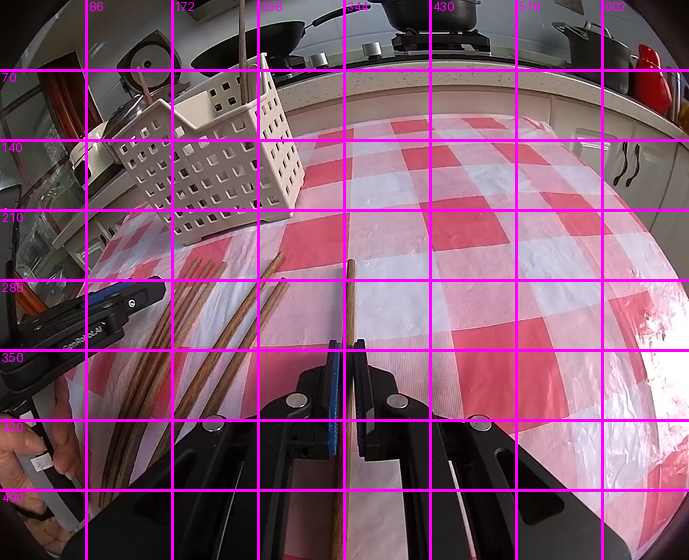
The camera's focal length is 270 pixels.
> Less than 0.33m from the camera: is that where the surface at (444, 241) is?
Yes
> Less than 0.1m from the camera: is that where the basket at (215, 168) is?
No
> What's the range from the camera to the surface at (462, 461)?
0.060m
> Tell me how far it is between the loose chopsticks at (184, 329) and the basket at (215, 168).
0.129m
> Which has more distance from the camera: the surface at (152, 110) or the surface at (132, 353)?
The surface at (132, 353)
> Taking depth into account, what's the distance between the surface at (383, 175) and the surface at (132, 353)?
0.286m
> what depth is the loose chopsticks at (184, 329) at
0.168m
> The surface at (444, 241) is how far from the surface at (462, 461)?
0.139m
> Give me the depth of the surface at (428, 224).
0.182m
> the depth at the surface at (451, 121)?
0.316m
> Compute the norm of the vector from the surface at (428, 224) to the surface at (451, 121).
0.257m
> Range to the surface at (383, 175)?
0.241m
